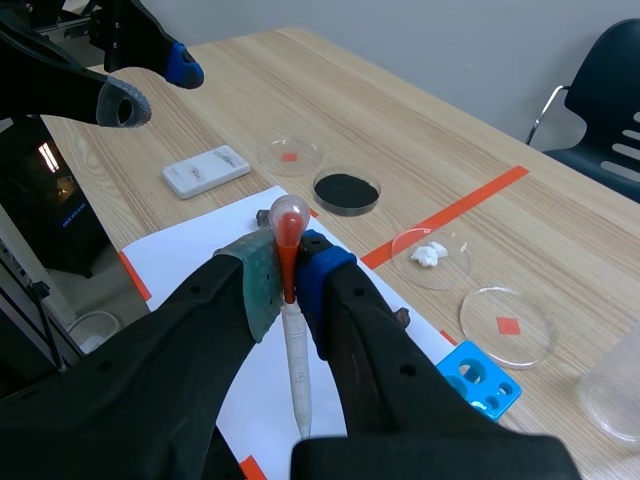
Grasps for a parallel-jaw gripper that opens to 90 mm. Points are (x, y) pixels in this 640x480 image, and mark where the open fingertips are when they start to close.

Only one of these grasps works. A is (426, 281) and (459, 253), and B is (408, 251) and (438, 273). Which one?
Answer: B

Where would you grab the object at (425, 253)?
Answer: [[403, 241], [454, 274]]

